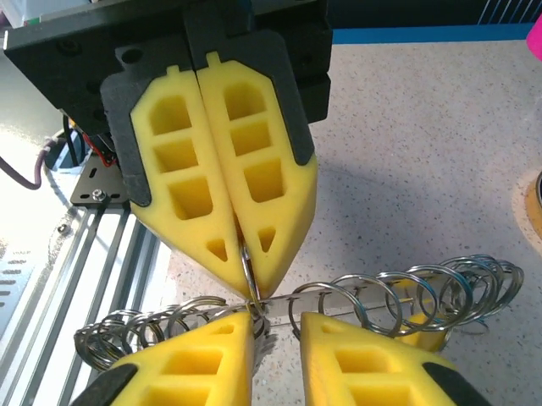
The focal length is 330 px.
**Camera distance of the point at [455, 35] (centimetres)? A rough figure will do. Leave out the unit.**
58

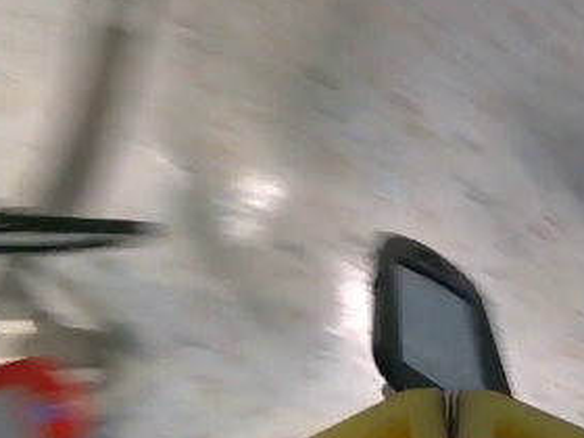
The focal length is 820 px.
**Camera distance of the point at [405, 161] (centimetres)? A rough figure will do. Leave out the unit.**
18

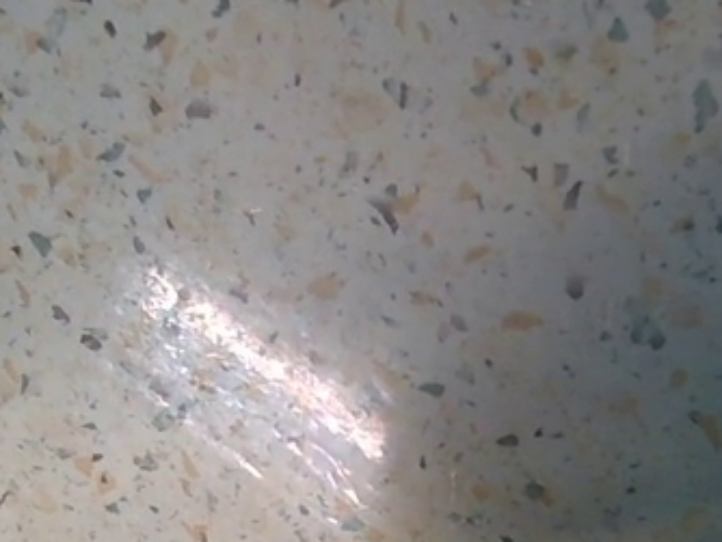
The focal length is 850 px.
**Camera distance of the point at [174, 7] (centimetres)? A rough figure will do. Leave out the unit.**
9

